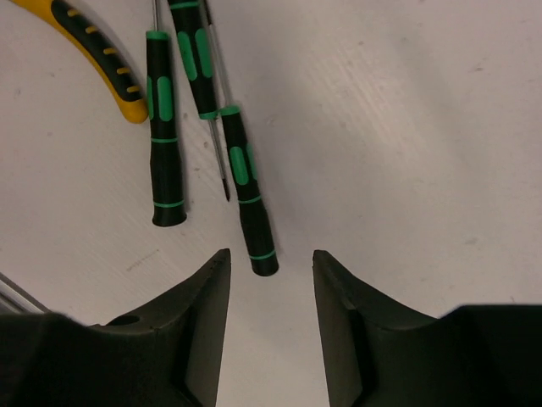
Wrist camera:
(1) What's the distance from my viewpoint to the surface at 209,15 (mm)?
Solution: About 151 mm.
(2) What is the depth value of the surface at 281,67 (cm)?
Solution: About 16.0 cm.
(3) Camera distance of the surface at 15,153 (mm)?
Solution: About 182 mm.
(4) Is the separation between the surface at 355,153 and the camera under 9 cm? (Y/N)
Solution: N.
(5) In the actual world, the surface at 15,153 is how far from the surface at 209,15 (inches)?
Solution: About 5.2 in.
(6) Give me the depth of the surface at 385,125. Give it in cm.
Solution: About 17.2 cm.
